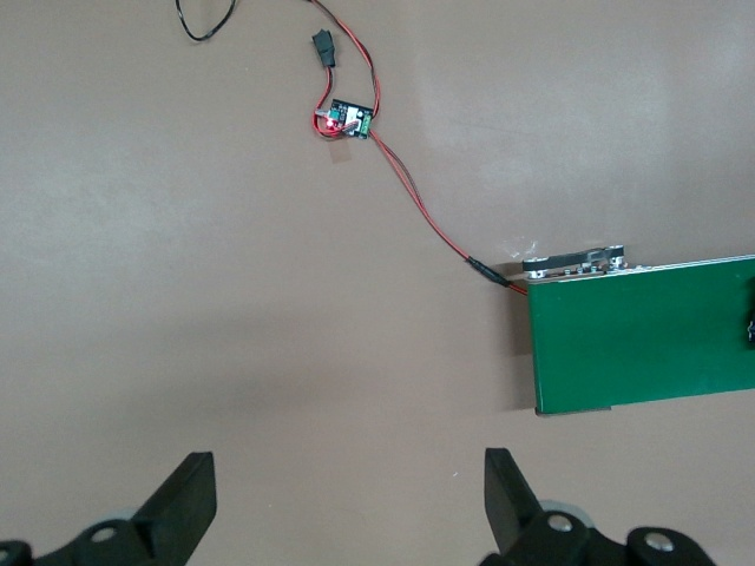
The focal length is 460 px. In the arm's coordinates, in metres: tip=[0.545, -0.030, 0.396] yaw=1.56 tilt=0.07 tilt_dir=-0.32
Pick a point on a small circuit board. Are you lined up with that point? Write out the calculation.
Small circuit board: at (345, 118)
Spot straight below the gripper: (379, 288)
Gap right in the image ≈ -0.037 m
Gap up in the image ≈ 0.201 m
Image right, in the arm's axes = (cos(yaw), sin(yaw)) = (cos(1.56), sin(1.56)) = (0.011, 1.000)
Image up, in the arm's axes = (-sin(yaw), cos(yaw)) = (-1.000, 0.011)
Move = gap right × image right + gap up × image up = -0.037 × (0.011, 1.000) + 0.201 × (-1.000, 0.011) = (-0.201, -0.035) m
Target = tip + move = (0.545, -0.030) + (-0.201, -0.035) = (0.344, -0.065) m
Distance to move = √((-0.201)² + (-0.035)²) = 0.204 m
Lined up (within 0.02 m)? 0.204 ≥ 0.02, so no
